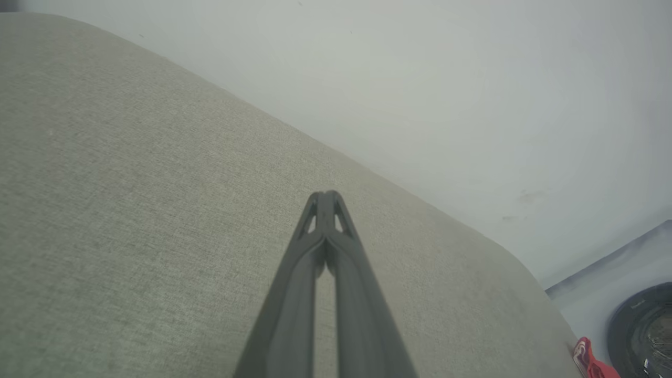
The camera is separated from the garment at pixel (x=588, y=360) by 387 mm.
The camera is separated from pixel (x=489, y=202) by 792 mm.
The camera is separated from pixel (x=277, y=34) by 542 mm.
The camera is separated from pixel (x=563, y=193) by 779 mm.
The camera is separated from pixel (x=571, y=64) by 575 mm.
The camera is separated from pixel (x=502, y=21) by 529 mm.
